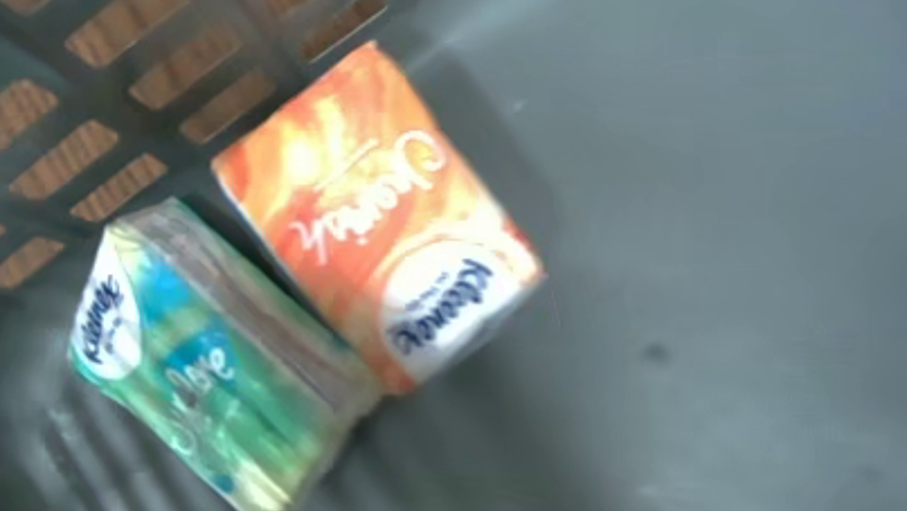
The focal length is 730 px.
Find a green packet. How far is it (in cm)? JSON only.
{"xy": [196, 345], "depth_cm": 17.0}
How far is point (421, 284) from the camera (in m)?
0.176
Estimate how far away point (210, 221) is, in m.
0.197
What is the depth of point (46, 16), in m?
0.132
